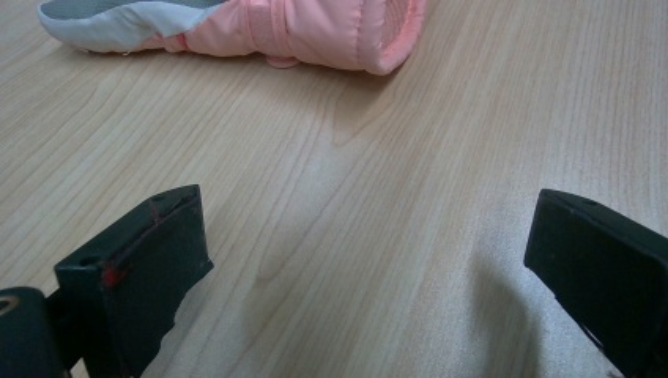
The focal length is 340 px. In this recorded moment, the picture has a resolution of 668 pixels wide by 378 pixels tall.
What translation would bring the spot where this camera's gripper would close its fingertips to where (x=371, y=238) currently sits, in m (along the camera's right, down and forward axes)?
(0.003, 0.009, 0.001)

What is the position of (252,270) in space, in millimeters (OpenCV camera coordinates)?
(-27, 27, 114)

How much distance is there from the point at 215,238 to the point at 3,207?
96 mm

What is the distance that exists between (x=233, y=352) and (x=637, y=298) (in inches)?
3.86

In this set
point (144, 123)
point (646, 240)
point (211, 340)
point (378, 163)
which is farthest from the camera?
point (144, 123)

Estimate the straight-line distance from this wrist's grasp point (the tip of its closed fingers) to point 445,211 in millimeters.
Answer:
29

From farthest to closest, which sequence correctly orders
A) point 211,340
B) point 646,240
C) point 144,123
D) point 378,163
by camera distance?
1. point 144,123
2. point 378,163
3. point 211,340
4. point 646,240

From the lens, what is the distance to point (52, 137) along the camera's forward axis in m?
0.16

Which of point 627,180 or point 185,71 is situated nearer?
point 627,180

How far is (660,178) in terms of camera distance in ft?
0.37

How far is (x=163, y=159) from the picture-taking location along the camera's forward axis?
0.469 ft

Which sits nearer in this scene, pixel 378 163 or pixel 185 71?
pixel 378 163

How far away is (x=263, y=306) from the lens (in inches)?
4.23

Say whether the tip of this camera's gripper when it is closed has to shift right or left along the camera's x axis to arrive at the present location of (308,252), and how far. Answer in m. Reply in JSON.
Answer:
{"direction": "left", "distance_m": 0.018}

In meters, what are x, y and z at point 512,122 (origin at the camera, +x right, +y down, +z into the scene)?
(0.070, -0.026, 0.133)

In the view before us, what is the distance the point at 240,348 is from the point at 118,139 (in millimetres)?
110

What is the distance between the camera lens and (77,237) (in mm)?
128

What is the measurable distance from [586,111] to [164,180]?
168mm

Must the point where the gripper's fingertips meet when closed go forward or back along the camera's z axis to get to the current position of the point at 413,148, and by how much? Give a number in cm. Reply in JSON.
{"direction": "forward", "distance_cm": 1.8}

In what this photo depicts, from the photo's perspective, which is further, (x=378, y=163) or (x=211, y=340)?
(x=378, y=163)

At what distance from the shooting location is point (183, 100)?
16.0 centimetres

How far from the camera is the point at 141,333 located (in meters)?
0.07

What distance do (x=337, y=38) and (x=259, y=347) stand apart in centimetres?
11.0

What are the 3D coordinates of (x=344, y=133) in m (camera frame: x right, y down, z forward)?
(0.004, -0.023, 0.139)

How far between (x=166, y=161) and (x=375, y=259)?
0.10 metres

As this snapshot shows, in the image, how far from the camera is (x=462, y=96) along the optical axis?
142 millimetres

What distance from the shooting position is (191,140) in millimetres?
147
